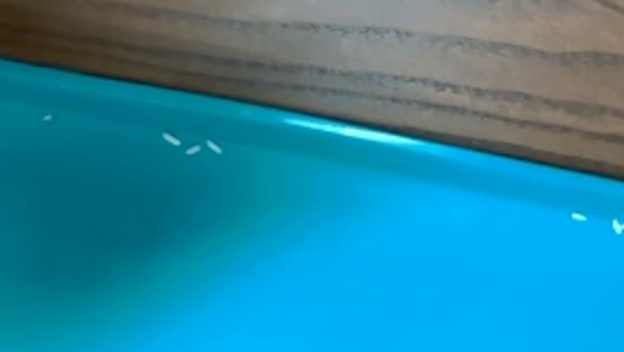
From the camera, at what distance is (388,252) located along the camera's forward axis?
0.856 feet

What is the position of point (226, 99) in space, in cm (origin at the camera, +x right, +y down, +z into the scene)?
(-2.8, -2.5, 23.9)

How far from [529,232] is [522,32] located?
0.233 ft

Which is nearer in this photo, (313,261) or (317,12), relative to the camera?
(317,12)

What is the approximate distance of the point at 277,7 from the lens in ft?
0.770

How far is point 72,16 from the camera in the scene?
0.741ft

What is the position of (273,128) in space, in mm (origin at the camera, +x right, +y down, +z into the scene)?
(-13, -15, 240)

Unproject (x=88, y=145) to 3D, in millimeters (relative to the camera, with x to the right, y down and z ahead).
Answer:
(-73, -10, 235)

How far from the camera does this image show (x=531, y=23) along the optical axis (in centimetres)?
24.8

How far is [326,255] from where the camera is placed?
0.845 ft

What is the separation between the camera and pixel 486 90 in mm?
252

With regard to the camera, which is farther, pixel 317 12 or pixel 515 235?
pixel 515 235

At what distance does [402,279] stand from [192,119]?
0.312ft

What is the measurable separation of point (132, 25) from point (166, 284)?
88 millimetres

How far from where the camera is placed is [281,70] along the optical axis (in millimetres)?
240

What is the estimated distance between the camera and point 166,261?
249 millimetres

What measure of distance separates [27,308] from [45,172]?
0.164 ft

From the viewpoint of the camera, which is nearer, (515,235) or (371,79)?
(371,79)

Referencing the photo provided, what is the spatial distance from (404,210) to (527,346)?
3.03 inches

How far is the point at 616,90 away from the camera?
25.8 centimetres

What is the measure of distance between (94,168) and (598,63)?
173 mm
